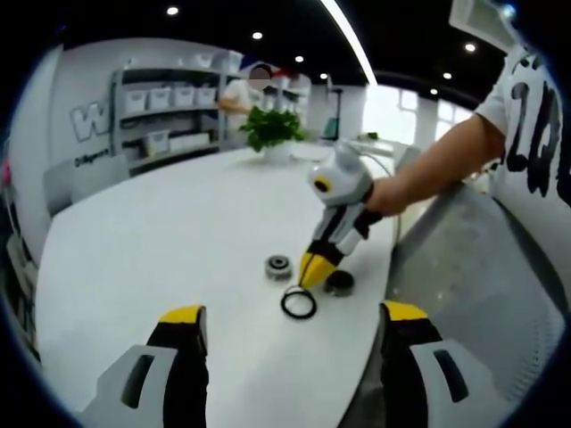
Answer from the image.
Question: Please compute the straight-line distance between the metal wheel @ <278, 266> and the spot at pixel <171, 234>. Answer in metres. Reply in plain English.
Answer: distance from the metal wheel @ <278, 266> to the spot at pixel <171, 234> is roughly 0.26 m

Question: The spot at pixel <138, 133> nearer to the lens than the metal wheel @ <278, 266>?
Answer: no

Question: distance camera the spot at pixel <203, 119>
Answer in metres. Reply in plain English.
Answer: The spot at pixel <203, 119> is at a depth of 2.54 m.

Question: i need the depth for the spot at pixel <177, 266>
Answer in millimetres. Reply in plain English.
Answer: In camera coordinates, the spot at pixel <177, 266> has a depth of 273 mm.

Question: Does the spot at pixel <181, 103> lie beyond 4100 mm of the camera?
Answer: no

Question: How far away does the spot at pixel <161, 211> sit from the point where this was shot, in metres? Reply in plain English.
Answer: In this image, the depth of the spot at pixel <161, 211> is roughly 0.44 m.

